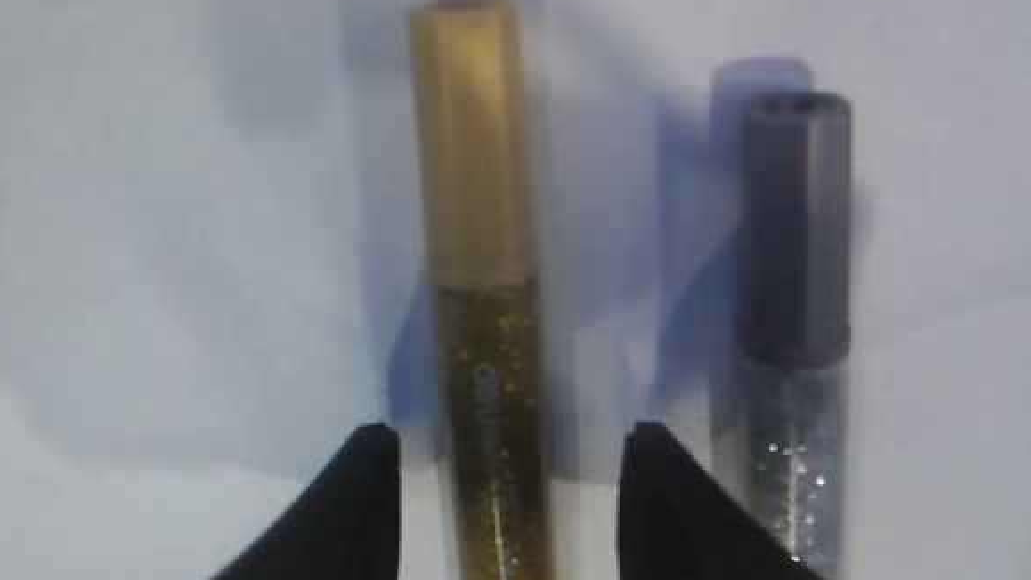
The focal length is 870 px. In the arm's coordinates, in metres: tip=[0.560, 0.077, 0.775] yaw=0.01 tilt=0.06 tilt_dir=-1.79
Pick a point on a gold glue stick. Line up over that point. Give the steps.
Gold glue stick: at (487, 390)
Spot straight below the gripper: (512, 485)
Gap right in the image ≈ -0.003 m
Gap up in the image ≈ 0.017 m
Image right, in the arm's axes = (cos(yaw), sin(yaw)) = (cos(0.01), sin(0.01)) = (1.000, 0.010)
Image up, in the arm's axes = (-sin(yaw), cos(yaw)) = (-0.010, 1.000)
Move = gap right × image right + gap up × image up = -0.003 × (1.000, 0.010) + 0.017 × (-0.010, 1.000) = (-0.003, 0.017) m
Goal = tip + move = (0.560, 0.077) + (-0.003, 0.017) = (0.557, 0.094) m
Distance to move = √((-0.003)² + 0.017²) = 0.017 m
Lined up already (within 0.02 m)? 0.017 < 0.02, so yes
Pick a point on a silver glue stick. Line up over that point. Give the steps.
Silver glue stick: at (795, 305)
Spot straight below the gripper: (512, 485)
Gap right in the image ≈ 0.034 m
Gap up in the image ≈ 0.029 m
Image right, in the arm's axes = (cos(yaw), sin(yaw)) = (cos(0.01), sin(0.01)) = (1.000, 0.010)
Image up, in the arm's axes = (-sin(yaw), cos(yaw)) = (-0.010, 1.000)
Move = gap right × image right + gap up × image up = 0.034 × (1.000, 0.010) + 0.029 × (-0.010, 1.000) = (0.034, 0.029) m
Goal = tip + move = (0.560, 0.077) + (0.034, 0.029) = (0.594, 0.106) m
Distance to move = √(0.034² + 0.029²) = 0.045 m
Lined up already (within 0.02 m)? 0.045 ≥ 0.02, so no
